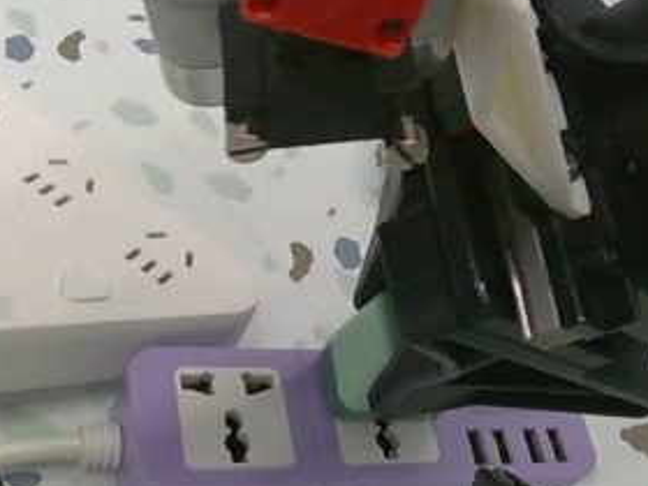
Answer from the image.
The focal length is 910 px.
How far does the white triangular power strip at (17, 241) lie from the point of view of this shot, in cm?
26.6 centimetres
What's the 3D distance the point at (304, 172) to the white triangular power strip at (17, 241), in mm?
146 millimetres
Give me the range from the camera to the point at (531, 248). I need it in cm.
14.3 centimetres
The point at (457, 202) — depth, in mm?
147 millimetres
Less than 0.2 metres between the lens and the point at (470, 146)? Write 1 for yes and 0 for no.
1
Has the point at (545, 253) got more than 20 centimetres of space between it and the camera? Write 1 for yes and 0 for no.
0
